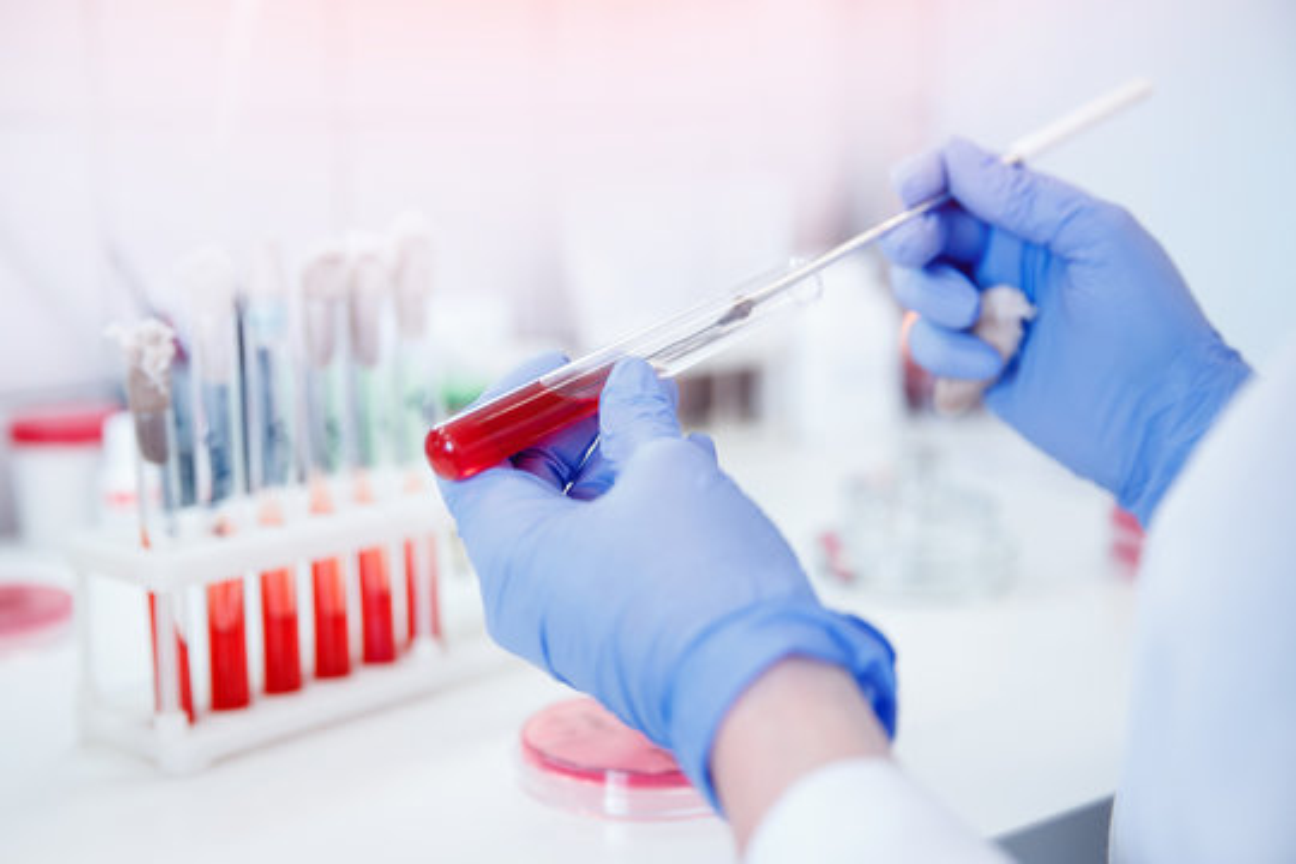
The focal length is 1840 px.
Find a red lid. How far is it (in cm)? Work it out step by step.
Position in the image: (61, 426)
Edges: (10, 430), (118, 409)
Size in pixels = sqrt((118 - 10)**2 + (430 - 409)**2) = 110 px
Physical size ~ 6.1 cm
Depth = focal length * physical size / size in pixels = 1840 * 6.1 / 110 = 102.0 cm
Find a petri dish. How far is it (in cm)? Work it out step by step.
Position in the image: (601, 766)
Edges: (522, 733), (709, 812)
Size in pixels = sqrt((709 - 522)**2 + (812 - 733)**2) = 203 px
Physical size ~ 8.1 cm
Depth = focal length * physical size / size in pixels = 1840 * 8.1 / 203 = 73.4 cm
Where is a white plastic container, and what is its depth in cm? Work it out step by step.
Position in the image: (56, 471)
Edges: (46, 546), (66, 406)
Size in pixels = sqrt((66 - 46)**2 + (546 - 406)**2) = 141 px
Physical size ~ 7.8 cm
Depth = focal length * physical size / size in pixels = 1840 * 7.8 / 141 = 101.8 cm
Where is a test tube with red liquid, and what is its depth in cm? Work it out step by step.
Position in the image: (222, 459)
Edges: (212, 248), (231, 709)
Size in pixels = sqrt((231 - 212)**2 + (709 - 248)**2) = 461 px
Physical size ~ 19.2 cm
Depth = focal length * physical size / size in pixels = 1840 * 19.2 / 461 = 76.6 cm
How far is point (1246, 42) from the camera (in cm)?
110.7
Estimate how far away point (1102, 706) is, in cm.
82.2
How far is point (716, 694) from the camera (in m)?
0.574
